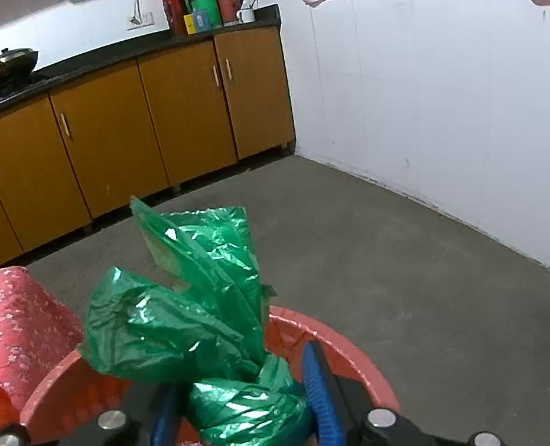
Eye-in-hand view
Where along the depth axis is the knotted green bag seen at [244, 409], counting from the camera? 8 cm
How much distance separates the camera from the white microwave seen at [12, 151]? not in view
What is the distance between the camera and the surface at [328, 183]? 166 cm
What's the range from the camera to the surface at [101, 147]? 146 cm
